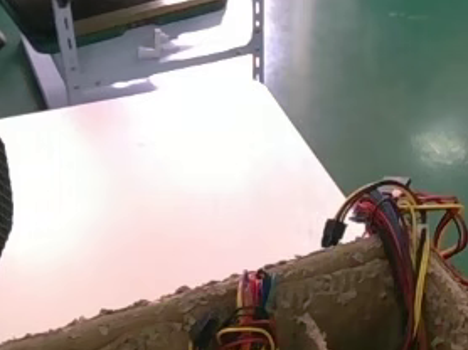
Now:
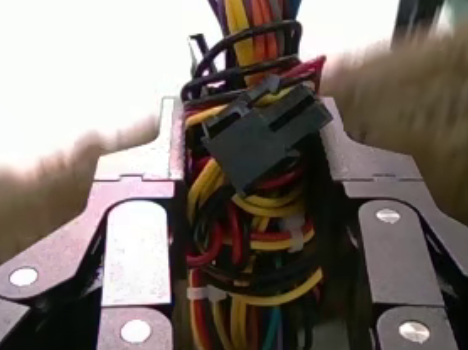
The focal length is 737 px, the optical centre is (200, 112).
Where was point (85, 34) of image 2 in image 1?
[92, 209]
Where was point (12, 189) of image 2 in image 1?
[147, 308]
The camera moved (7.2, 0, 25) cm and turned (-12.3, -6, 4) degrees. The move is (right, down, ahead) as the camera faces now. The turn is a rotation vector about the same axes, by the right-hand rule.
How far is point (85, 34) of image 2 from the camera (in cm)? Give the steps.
Match in image 1: (92, 209)
Lens distortion: small
Corrected for the turn = (92, 209) rotated by (12.3, 6, -4) degrees = (172, 54)
Parallax in x = 172 - 85 = 87 px
Pixels from centre = 172 - 200 = -28 px
Depth = (focal length × move right - pixels from centre × move ahead) / parallax = (737 × 7.2 - (-28) × 25) / 87 = (5306.4 - (-700)) / 87 = 6006.4 / 87 = 69.0 cm
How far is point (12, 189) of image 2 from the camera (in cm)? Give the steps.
Match in image 1: (147, 308)
Lens distortion: small
Corrected for the turn = (147, 308) rotated by (12.3, 6, -4) degrees = (233, 146)
Parallax in x = 233 - 12 = 221 px
Pixels from centre = 233 - 200 = 33 px
Depth = (focal length × move right - pixels from centre × move ahead) / parallax = (737 × 7.2 - 33 × 25) / 221 = (5306.4 - 825) / 221 = 4481.4 / 221 = 20.3 cm
